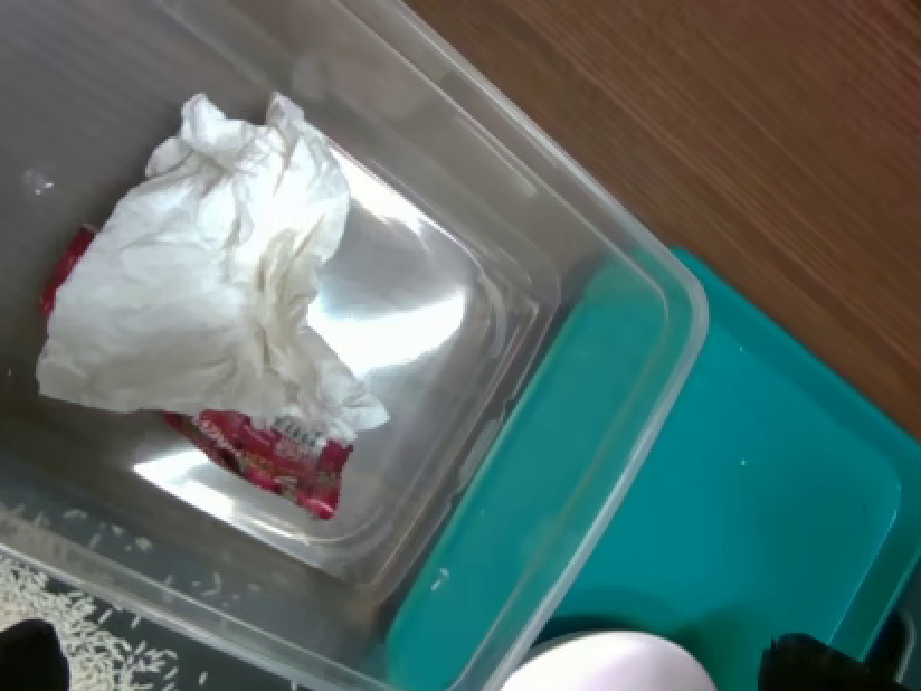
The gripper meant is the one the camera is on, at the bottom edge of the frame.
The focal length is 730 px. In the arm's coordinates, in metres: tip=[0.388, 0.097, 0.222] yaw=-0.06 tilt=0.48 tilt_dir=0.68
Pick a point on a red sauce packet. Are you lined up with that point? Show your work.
Red sauce packet: at (291, 461)
Where the gripper would land: (237, 430)
Offset right in the picture ~ 0.020 m
Offset up in the picture ~ -0.014 m
Picture right, in the arm's axes = (cos(yaw), sin(yaw)) = (cos(-0.06), sin(-0.06)) = (0.998, -0.060)
Picture up, in the arm's axes = (-sin(yaw), cos(yaw)) = (0.060, 0.998)
Move = offset right * picture right + offset up * picture up = 0.020 * (0.998, -0.060) + (-0.014) * (0.060, 0.998) = (0.019, -0.015) m
New position = tip + move = (0.388, 0.097) + (0.019, -0.015) = (0.407, 0.082) m
Length of the move = sqrt(0.019**2 + (-0.015)**2) = 0.024 m
Lined up (within 0.02 m)? 0.024 >= 0.02, so no
